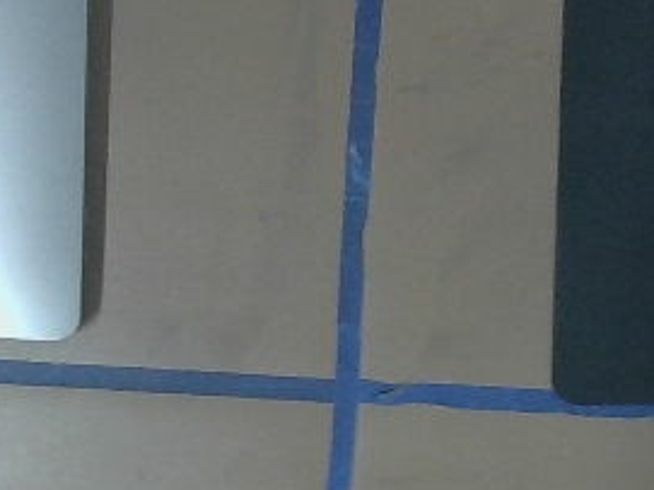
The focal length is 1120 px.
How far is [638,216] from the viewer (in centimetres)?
43.3

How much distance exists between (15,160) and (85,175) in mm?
26

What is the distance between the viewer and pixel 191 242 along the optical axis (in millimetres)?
437

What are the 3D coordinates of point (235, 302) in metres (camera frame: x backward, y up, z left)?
(-0.440, -0.023, 0.036)

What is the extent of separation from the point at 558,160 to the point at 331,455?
0.478 feet

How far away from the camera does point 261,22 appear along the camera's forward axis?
42.8 cm

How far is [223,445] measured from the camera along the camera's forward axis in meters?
0.45

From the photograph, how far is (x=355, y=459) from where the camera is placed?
447mm

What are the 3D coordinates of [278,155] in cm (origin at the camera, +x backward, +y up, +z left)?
(-43.4, 3.4, 1.8)

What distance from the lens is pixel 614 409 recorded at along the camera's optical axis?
1.455 ft

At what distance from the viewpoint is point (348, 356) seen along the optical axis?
44.2cm

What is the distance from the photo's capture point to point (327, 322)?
0.44m

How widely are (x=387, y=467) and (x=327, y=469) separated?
24mm

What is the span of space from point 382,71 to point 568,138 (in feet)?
0.25

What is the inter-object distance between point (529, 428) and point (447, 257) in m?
0.08

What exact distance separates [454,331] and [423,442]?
4.7 cm

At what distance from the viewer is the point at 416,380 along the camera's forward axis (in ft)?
1.46

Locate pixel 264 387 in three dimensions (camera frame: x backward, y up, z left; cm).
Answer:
(-44.4, -5.7, 2.5)
